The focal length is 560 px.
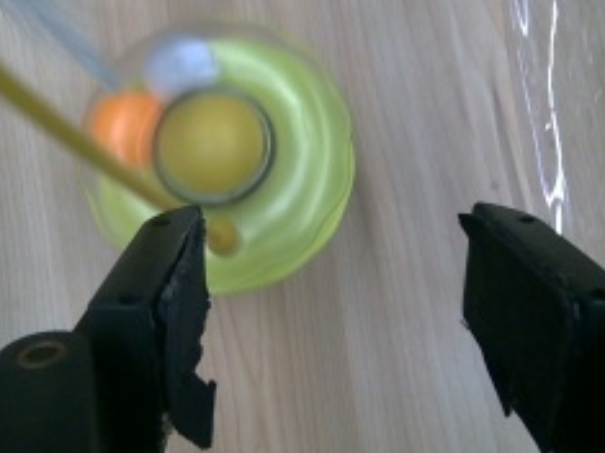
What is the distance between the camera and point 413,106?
0.234m

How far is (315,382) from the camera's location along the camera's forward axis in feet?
0.751

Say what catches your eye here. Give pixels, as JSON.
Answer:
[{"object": "toy", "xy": [227, 155]}]

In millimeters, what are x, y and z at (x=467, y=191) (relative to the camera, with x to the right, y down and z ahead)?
(70, -15, 238)

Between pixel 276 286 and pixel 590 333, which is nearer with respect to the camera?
pixel 590 333

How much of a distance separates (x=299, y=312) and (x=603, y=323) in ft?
0.538

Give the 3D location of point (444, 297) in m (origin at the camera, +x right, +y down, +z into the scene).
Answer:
(0.059, 0.030, 0.237)

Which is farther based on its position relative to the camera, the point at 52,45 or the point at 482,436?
the point at 482,436

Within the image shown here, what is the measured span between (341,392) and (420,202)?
85 millimetres

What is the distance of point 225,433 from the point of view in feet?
0.734

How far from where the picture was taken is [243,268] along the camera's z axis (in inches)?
7.72

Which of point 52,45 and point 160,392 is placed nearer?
point 160,392

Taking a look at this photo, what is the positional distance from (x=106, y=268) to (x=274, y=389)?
82 mm

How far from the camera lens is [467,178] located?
0.238 metres

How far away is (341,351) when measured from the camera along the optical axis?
9.08 inches

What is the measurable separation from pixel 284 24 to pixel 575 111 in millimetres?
132

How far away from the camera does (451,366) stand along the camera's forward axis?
238 millimetres

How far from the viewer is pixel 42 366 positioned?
0.208 ft
